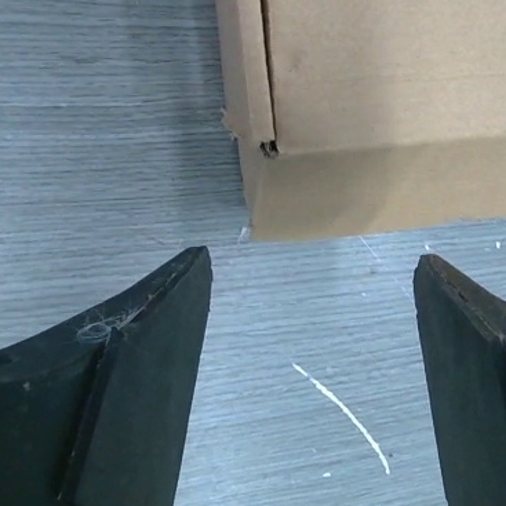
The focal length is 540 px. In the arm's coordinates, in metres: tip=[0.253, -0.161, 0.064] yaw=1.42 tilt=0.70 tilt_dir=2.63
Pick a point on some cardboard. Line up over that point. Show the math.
Cardboard: pixel (472, 40)
Spot straight below the gripper: (281, 226)
Offset right in the image ≈ 0.036 m
Offset up in the image ≈ 0.058 m
Image right, in the arm's axes = (cos(yaw), sin(yaw)) = (cos(1.42), sin(1.42)) = (0.150, 0.989)
Image up, in the arm's axes = (-sin(yaw), cos(yaw)) = (-0.989, 0.150)
Move = offset right · image right + offset up · image up = 0.036 · (0.150, 0.989) + 0.058 · (-0.989, 0.150) = (-0.052, 0.044) m
Target = tip + move = (0.253, -0.161) + (-0.052, 0.044) = (0.201, -0.117) m
Length of the move = √((-0.052)² + 0.044²) = 0.068 m
Lined up to begin with (within 0.02 m)? 0.068 ≥ 0.02, so no
